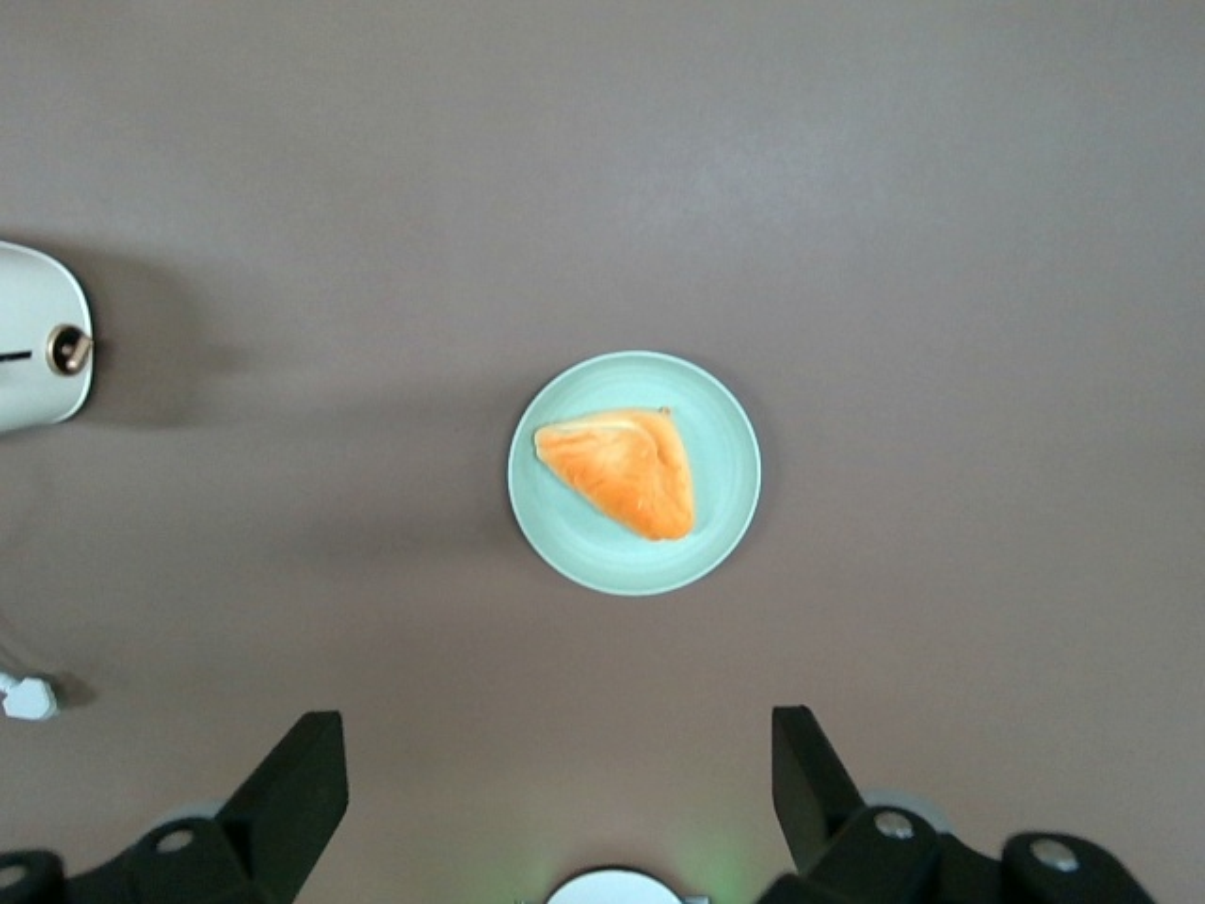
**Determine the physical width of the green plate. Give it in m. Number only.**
0.200

